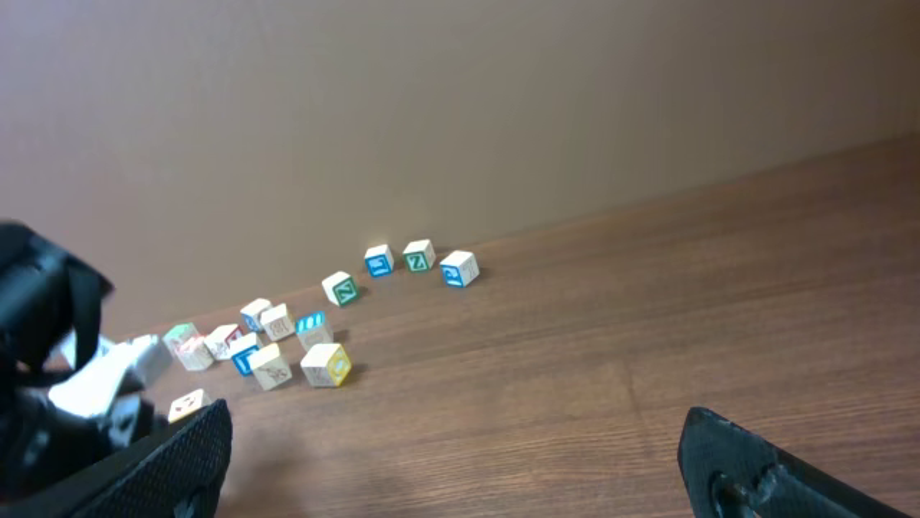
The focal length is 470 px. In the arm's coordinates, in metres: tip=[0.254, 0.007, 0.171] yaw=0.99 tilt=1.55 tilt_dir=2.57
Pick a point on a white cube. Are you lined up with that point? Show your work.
White cube: pixel (457, 265)
Going straight down, the gripper lands: below the picture
Offset right in the picture ≈ -0.045 m
Offset up in the picture ≈ 0.401 m
Picture right, in the arm's axes = (cos(yaw), sin(yaw)) = (cos(0.99), sin(0.99)) = (0.549, 0.836)
Picture up, in the arm's axes = (-sin(yaw), cos(yaw)) = (-0.836, 0.549)
Move = offset right * picture right + offset up * picture up = -0.045 * (0.549, 0.836) + 0.401 * (-0.836, 0.549) = (-0.360, 0.183) m
New position = tip + move = (0.254, 0.007) + (-0.360, 0.183) = (-0.106, 0.190) m
Length of the move = sqrt((-0.360)^2 + 0.183^2) = 0.404 m
Lined up (within 0.02 m)? 0.404 >= 0.02, so no
